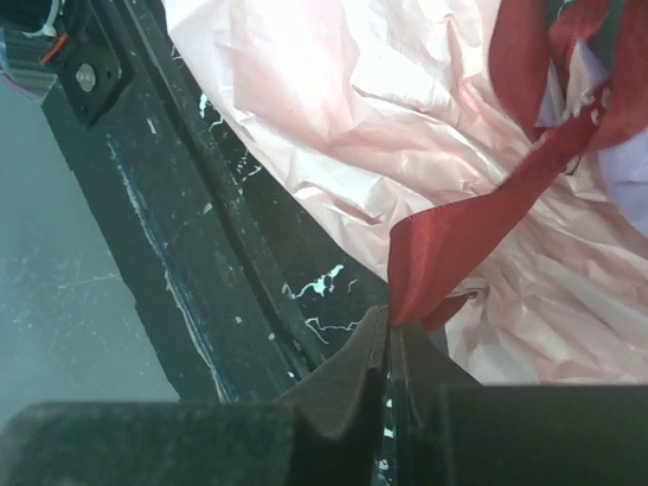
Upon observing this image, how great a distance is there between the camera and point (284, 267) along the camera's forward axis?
1.045 ft

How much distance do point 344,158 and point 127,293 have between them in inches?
10.60

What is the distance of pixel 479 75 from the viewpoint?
184mm

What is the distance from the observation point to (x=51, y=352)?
512mm

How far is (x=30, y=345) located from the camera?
53.6cm

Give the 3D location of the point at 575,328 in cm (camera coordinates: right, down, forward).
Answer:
(9.4, 3.2, 18.1)

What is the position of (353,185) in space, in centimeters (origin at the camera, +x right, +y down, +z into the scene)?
(1.3, -2.3, 20.9)

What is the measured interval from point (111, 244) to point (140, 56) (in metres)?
0.145

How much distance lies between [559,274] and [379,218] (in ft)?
0.239

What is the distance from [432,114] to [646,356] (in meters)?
0.116

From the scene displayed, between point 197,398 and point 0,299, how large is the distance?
11.63 inches

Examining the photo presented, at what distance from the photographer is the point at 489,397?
33 mm

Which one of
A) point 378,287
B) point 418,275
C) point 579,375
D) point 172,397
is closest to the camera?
point 418,275

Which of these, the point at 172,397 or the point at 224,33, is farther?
the point at 172,397

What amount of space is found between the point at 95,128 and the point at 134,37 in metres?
0.080

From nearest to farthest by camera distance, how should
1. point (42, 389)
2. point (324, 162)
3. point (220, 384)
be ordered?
point (324, 162) → point (220, 384) → point (42, 389)

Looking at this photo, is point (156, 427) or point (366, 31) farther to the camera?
point (366, 31)

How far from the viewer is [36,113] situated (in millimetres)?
468

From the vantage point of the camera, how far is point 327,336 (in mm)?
305

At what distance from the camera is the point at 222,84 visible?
23.2cm

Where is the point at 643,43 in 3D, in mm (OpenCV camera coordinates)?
(111, -70, 165)

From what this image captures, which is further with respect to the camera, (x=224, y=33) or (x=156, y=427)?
(x=224, y=33)

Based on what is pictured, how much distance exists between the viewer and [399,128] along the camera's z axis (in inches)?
7.88
